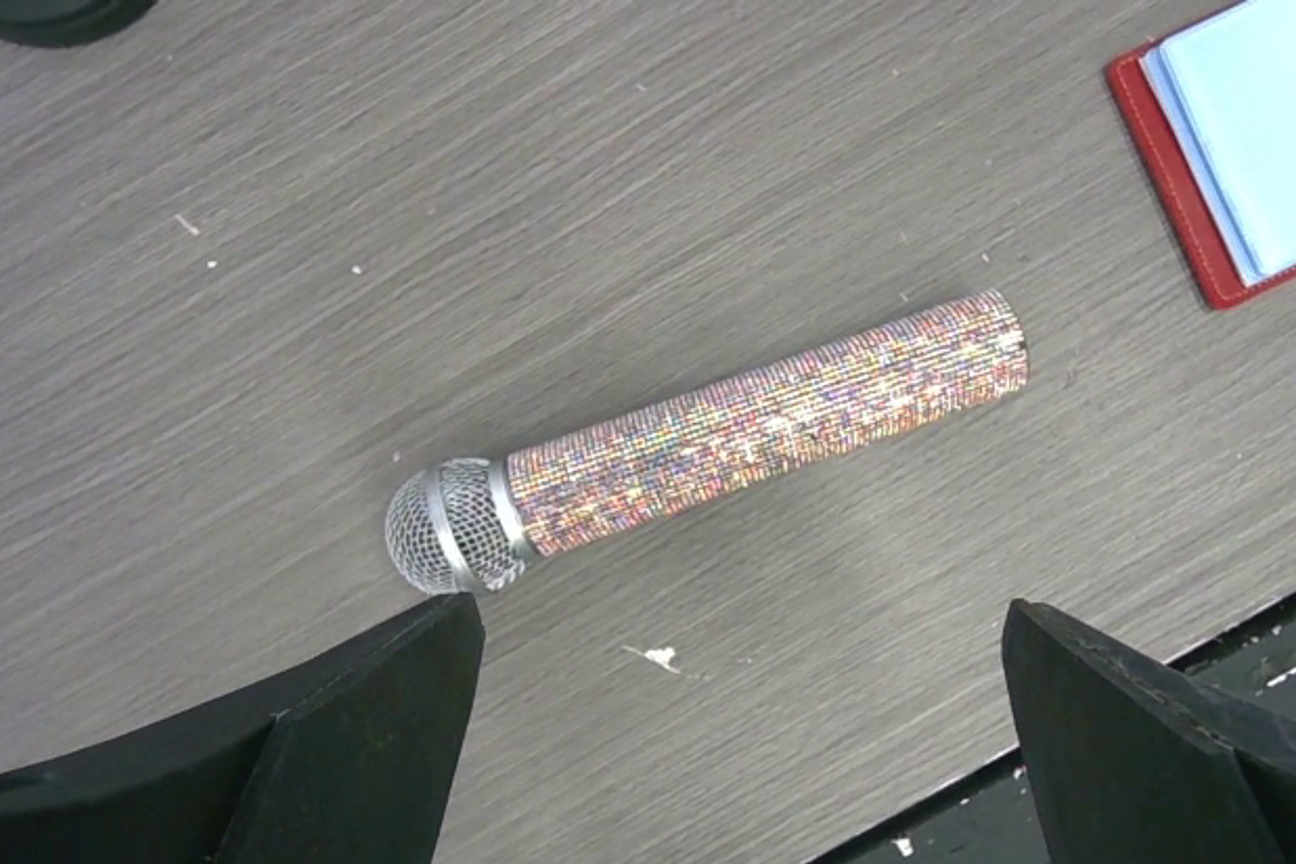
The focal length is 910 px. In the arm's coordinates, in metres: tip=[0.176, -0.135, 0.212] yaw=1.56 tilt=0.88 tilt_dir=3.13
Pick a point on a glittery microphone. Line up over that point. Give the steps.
Glittery microphone: pixel (480, 517)
Going straight down, the gripper lands at: (742, 554)
Gap right in the picture: about -0.087 m
Gap up in the picture: about 0.014 m
Picture right, in the arm's axes = (cos(yaw), sin(yaw)) = (cos(1.56), sin(1.56)) = (0.011, 1.000)
Picture up, in the arm's axes = (-sin(yaw), cos(yaw)) = (-1.000, 0.011)
Move = gap right * picture right + gap up * picture up = -0.087 * (0.011, 1.000) + 0.014 * (-1.000, 0.011) = (-0.015, -0.087) m
Goal = tip + move = (0.176, -0.135) + (-0.015, -0.087) = (0.161, -0.222) m
Length of the move = sqrt((-0.015)^2 + (-0.087)^2) = 0.088 m
Lined up already (within 0.02 m)? 0.088 >= 0.02, so no
